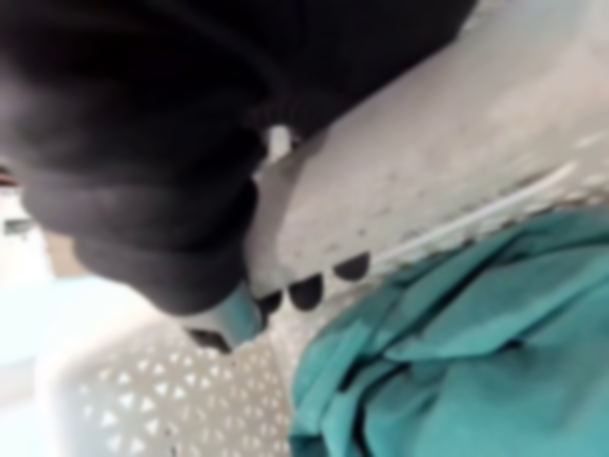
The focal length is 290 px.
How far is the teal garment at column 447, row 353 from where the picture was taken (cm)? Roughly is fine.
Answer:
15 cm
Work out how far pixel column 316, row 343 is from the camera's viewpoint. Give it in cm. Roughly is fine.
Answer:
19 cm
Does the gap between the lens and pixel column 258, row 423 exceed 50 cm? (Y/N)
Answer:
N
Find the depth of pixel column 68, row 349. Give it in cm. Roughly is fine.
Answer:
13 cm
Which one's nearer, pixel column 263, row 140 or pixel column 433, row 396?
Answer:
pixel column 263, row 140
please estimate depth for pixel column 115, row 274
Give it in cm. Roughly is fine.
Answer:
6 cm
